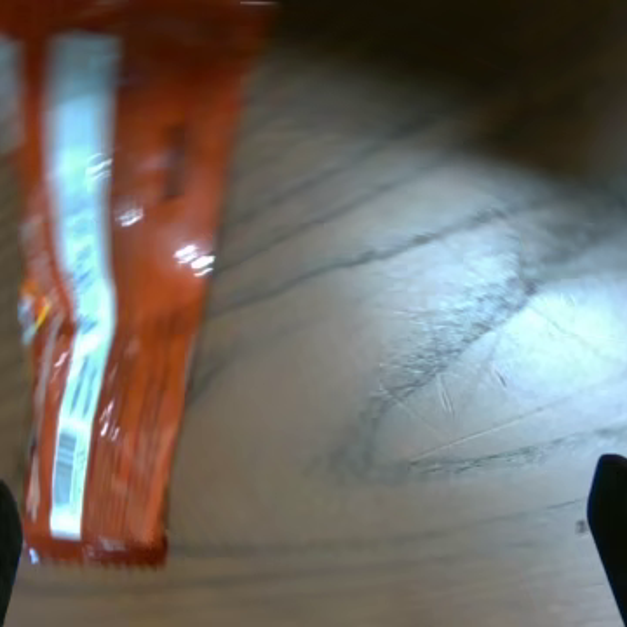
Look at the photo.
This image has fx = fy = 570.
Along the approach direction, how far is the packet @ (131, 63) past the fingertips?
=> 5.3 centimetres
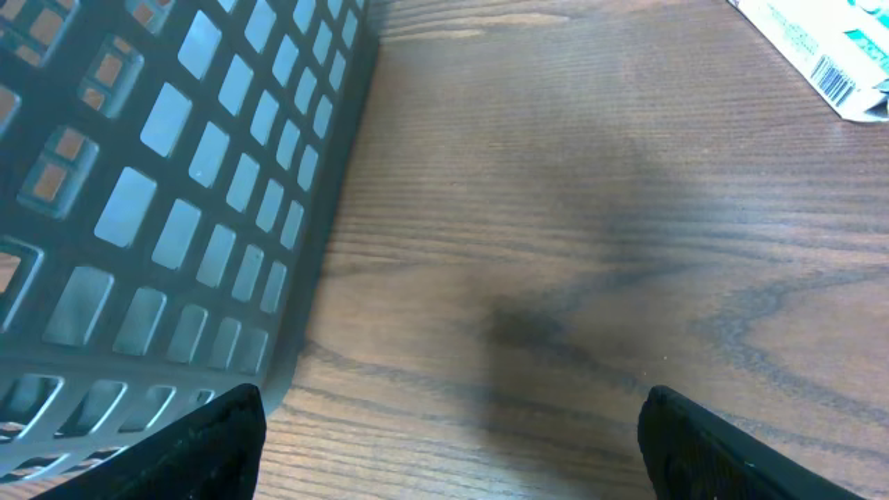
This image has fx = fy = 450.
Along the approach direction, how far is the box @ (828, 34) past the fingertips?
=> 18.0 centimetres
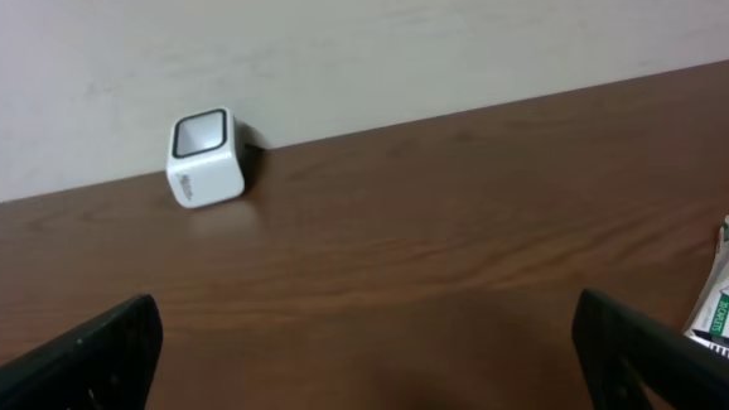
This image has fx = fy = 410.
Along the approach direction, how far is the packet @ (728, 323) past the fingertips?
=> 10.3 centimetres
